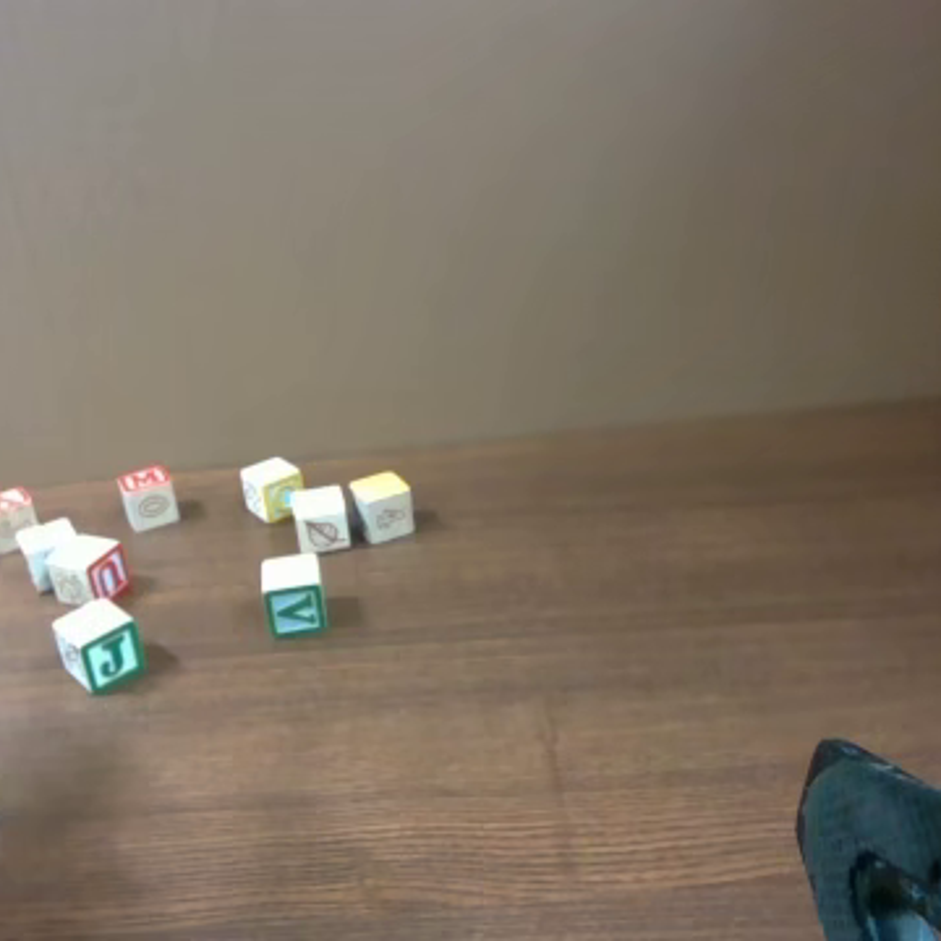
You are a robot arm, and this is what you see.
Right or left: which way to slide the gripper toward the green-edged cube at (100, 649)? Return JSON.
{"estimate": "left"}
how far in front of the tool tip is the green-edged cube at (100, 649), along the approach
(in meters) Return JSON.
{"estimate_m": 0.262}
